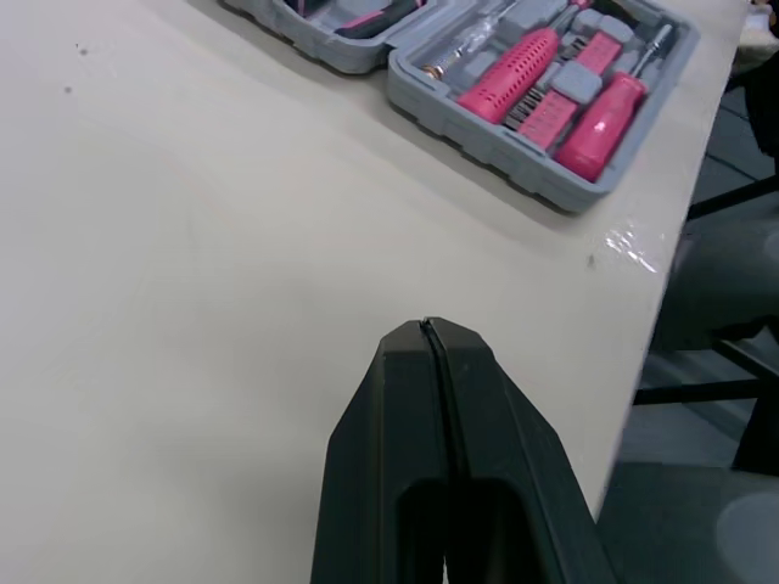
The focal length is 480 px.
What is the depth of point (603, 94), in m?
0.239
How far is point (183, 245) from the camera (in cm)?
16.9
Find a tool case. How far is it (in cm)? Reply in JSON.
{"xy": [415, 41], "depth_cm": 22.7}
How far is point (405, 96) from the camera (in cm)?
21.6
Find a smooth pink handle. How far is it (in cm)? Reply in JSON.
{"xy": [588, 149], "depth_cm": 21.3}
